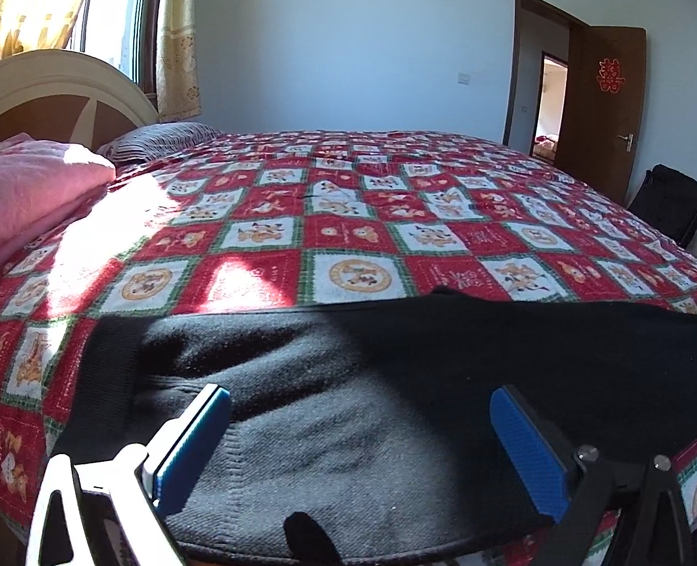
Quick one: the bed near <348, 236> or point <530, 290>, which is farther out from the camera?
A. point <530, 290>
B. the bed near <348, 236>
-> B. the bed near <348, 236>
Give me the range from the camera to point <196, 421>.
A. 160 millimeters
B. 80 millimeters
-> B. 80 millimeters
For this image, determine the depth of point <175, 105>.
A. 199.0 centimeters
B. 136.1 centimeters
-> B. 136.1 centimeters
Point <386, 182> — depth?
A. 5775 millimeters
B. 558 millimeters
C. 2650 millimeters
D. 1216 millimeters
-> B. 558 millimeters
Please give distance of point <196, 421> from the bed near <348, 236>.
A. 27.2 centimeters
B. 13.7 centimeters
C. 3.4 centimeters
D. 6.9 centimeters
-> A. 27.2 centimeters
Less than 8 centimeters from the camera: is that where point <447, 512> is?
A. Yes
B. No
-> B. No
